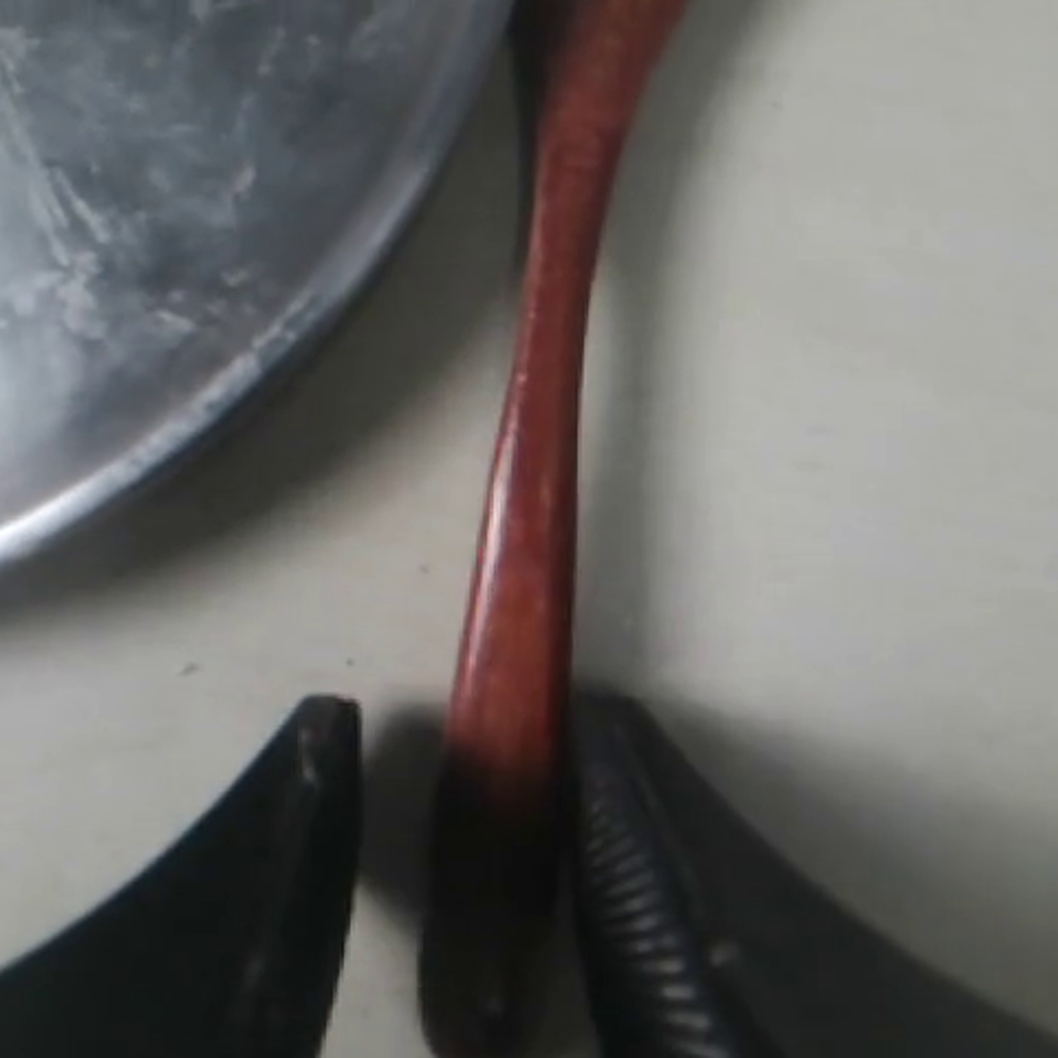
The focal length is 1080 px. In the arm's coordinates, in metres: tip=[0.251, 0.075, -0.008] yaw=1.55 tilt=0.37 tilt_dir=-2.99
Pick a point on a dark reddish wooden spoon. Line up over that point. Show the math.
Dark reddish wooden spoon: at (494, 858)
Where the gripper would land: (475, 773)
Offset right in the picture ~ 0.002 m
Offset up in the picture ~ -0.008 m
Picture right, in the arm's axes = (cos(yaw), sin(yaw)) = (cos(1.55), sin(1.55)) = (0.021, 1.000)
Picture up, in the arm's axes = (-sin(yaw), cos(yaw)) = (-1.000, 0.021)
Move = offset right * picture right + offset up * picture up = 0.002 * (0.021, 1.000) + (-0.008) * (-1.000, 0.021) = (0.008, 0.002) m
Target = tip + move = (0.251, 0.075) + (0.008, 0.002) = (0.259, 0.077) m
Distance to move = sqrt(0.008**2 + 0.002**2) = 0.008 m
Lined up already (within 0.02 m)? 0.008 < 0.02, so yes
